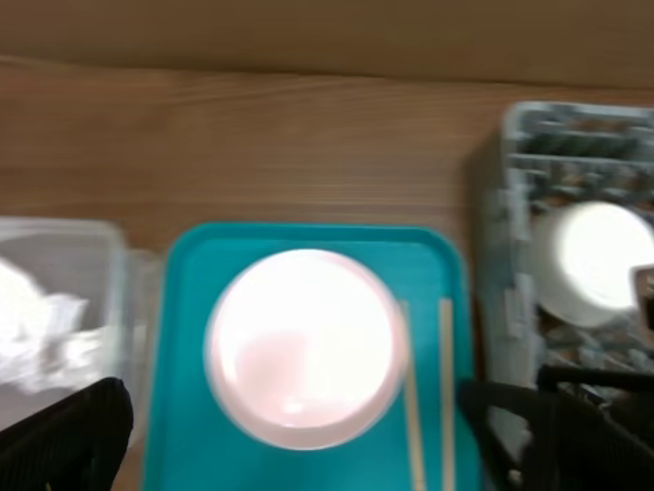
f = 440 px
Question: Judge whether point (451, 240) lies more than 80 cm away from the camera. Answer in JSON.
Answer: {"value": false}

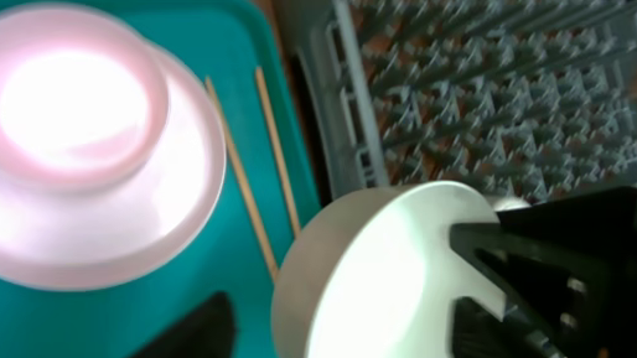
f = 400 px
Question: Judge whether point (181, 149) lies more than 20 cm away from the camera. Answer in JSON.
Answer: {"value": true}

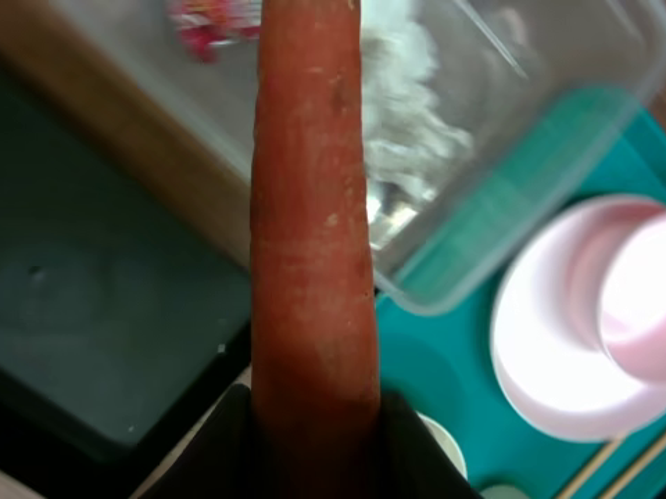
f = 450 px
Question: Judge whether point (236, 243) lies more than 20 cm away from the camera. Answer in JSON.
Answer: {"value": true}

